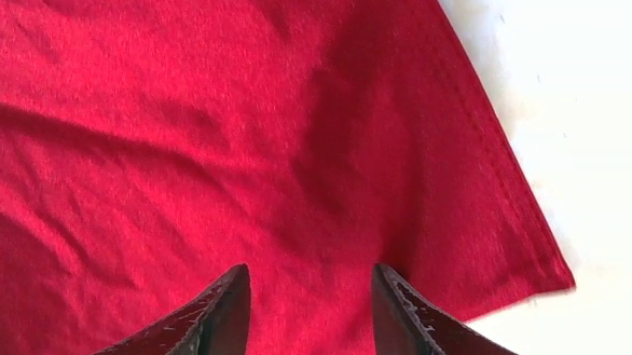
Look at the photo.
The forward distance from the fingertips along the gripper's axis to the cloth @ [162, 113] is 42 millimeters.
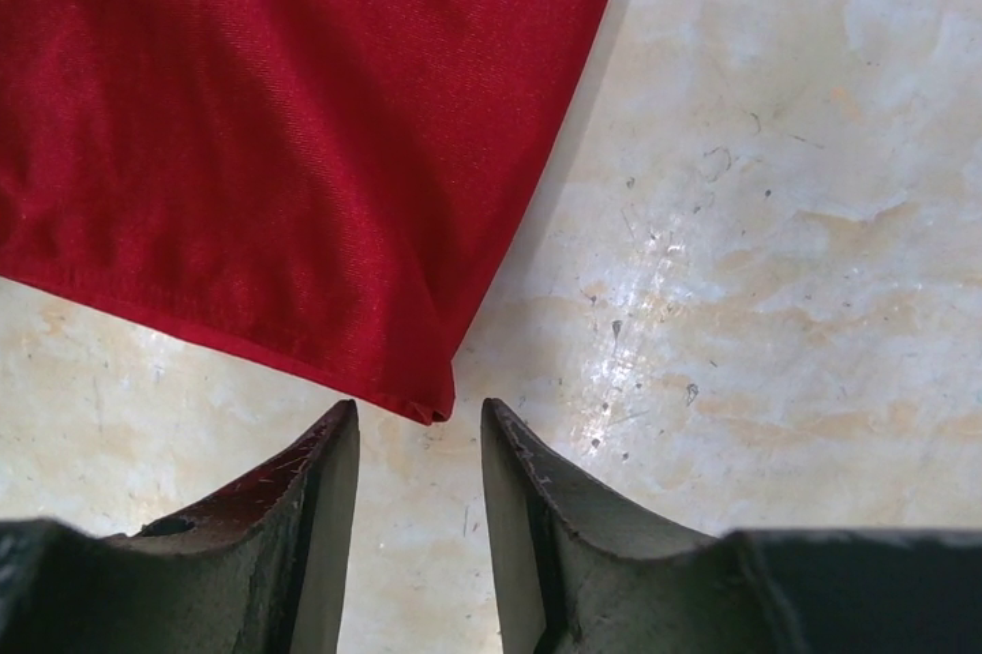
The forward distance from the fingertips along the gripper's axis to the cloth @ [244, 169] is 67 millimeters.
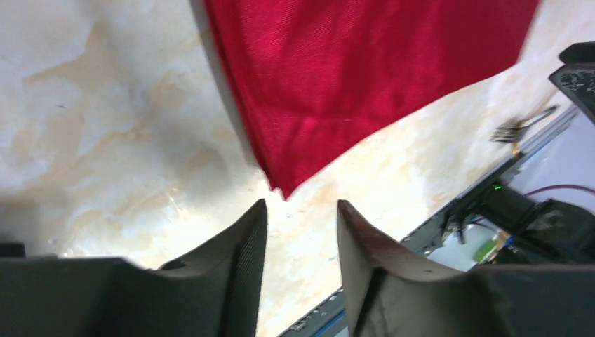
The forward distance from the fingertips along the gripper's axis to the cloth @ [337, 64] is 56 millimeters.
